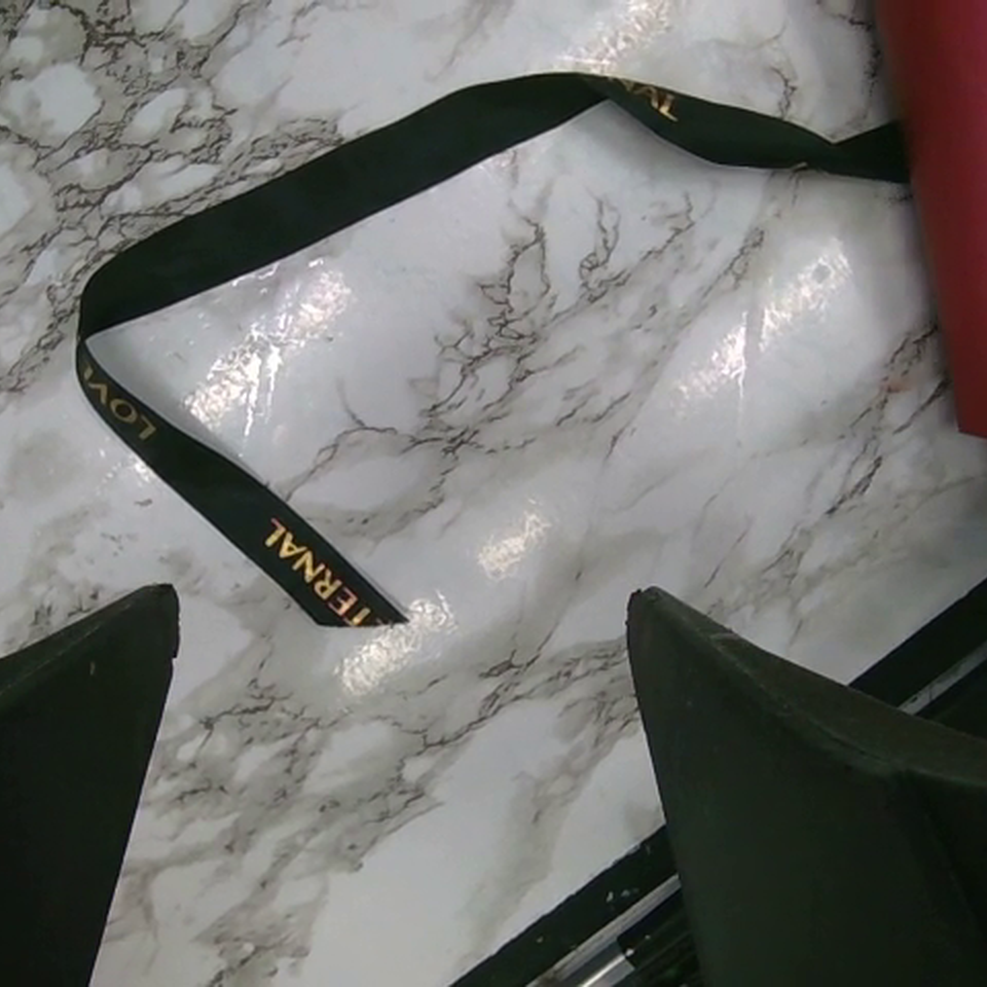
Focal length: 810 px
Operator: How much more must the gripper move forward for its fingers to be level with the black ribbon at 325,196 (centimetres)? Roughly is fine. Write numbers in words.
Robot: Eighteen centimetres.
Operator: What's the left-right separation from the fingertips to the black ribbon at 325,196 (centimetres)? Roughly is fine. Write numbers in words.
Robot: Three centimetres to the left.
